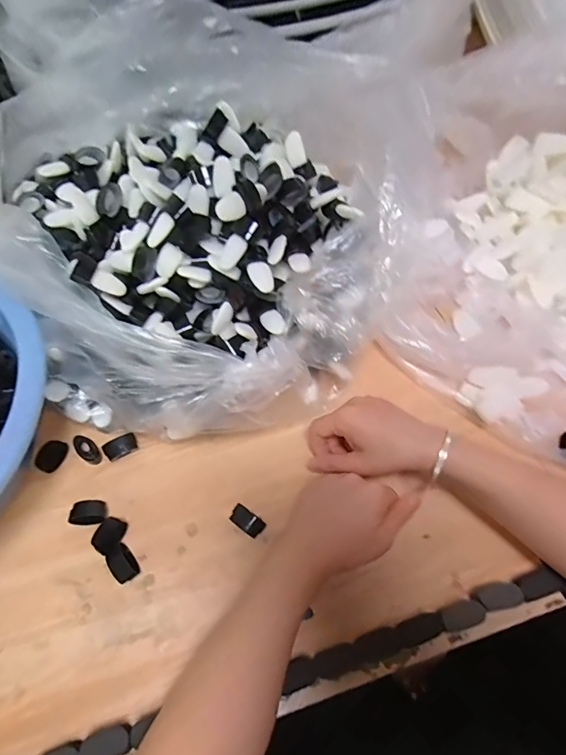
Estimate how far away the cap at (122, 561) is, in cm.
37.9
